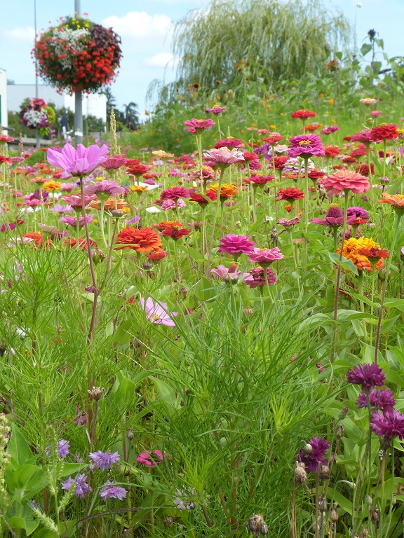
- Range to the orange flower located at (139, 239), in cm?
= 125.5
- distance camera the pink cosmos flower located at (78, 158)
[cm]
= 111.0
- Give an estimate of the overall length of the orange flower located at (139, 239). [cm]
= 7.0
